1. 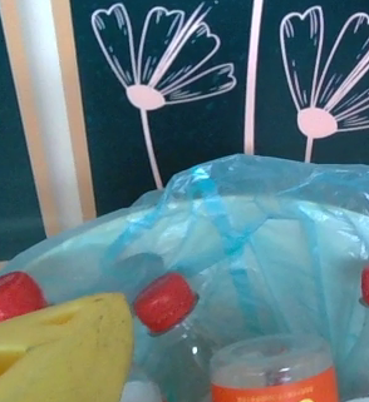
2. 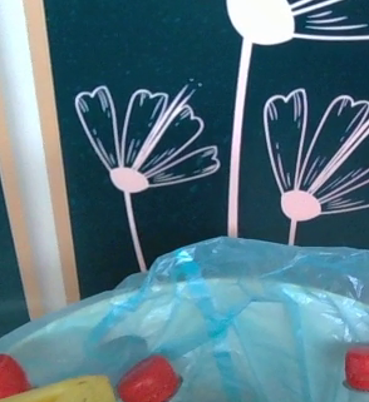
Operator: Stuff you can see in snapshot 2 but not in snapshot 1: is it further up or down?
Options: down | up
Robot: up
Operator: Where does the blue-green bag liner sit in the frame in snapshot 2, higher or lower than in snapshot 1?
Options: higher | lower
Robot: lower
